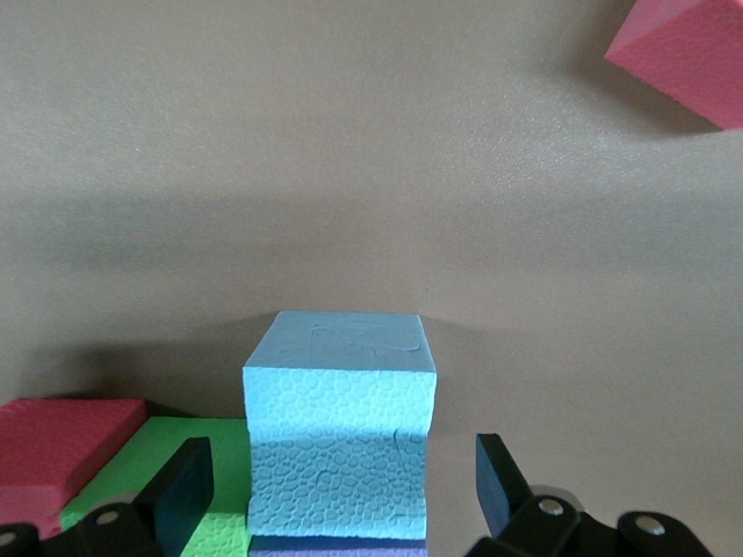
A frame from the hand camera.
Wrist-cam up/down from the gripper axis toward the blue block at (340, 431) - Up
